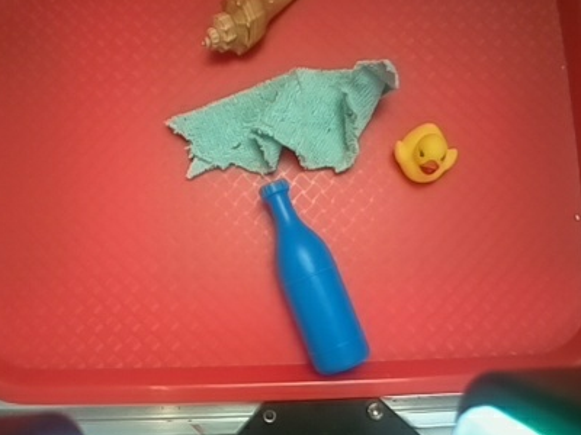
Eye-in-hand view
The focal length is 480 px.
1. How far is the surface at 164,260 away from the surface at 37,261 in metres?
~0.077 metres
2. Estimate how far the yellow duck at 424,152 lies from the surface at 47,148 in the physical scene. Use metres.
Somewhere around 0.222 metres.
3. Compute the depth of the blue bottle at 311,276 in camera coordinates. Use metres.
Roughly 0.251 metres from the viewpoint.
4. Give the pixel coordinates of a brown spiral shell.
249,19
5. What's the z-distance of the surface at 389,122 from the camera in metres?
I'd say 0.298 metres.
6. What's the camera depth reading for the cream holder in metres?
I can't spot any cream holder.
